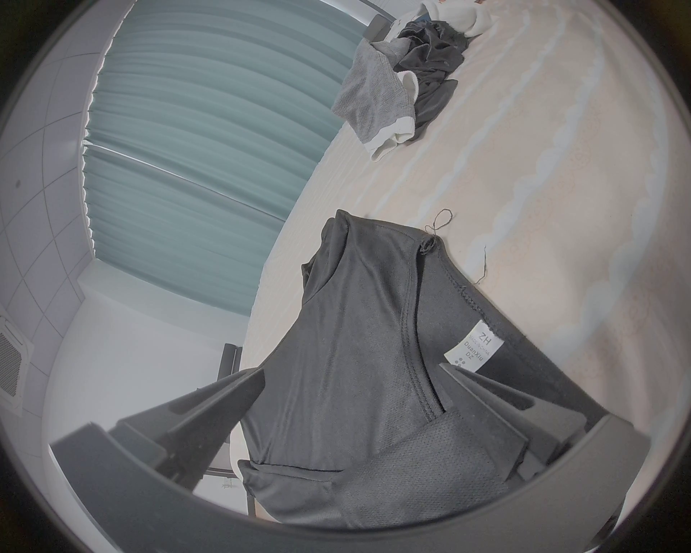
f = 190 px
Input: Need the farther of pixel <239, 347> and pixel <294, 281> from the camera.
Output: pixel <239, 347>
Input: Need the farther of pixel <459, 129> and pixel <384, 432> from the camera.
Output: pixel <459, 129>
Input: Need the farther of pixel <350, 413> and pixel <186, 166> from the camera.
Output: pixel <186, 166>
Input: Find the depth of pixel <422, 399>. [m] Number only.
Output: 0.106
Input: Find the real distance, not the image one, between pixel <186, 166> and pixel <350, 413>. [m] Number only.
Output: 1.930
